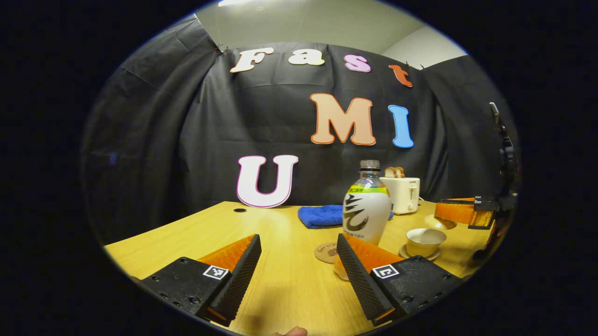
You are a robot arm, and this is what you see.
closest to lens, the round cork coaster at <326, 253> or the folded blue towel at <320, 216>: the round cork coaster
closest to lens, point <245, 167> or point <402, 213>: point <402, 213>
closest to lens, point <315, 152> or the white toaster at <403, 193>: the white toaster at <403, 193>
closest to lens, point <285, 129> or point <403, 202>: point <403, 202>
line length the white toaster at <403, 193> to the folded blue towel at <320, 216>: 0.37 meters
